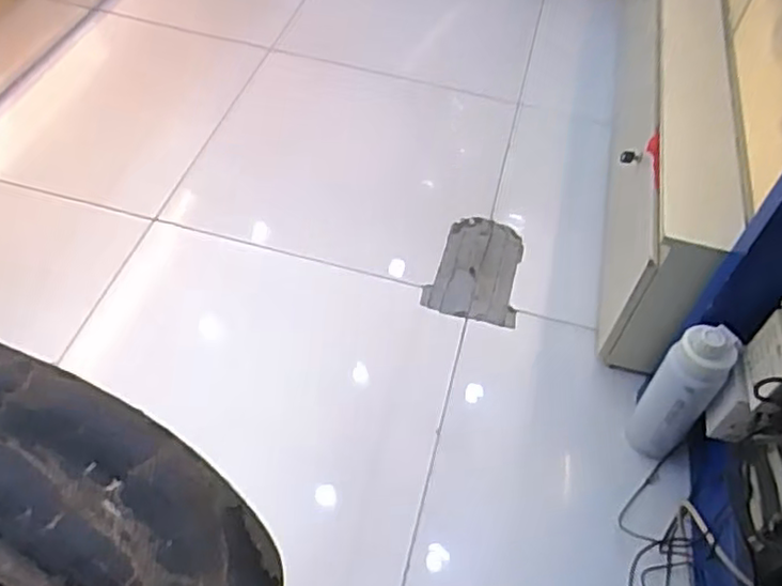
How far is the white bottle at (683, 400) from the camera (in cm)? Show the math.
Opposite edges: (724, 325), (639, 452)
Actual size ≈ 21.9 cm
Size in the image = √((724 − 639)² + (452 − 325)²) = 153 px
Focal length ≈ 700 px
Distance = focal length × actual size ÷ size in the image = 700 × 21.9 ÷ 153 = 100.2 cm
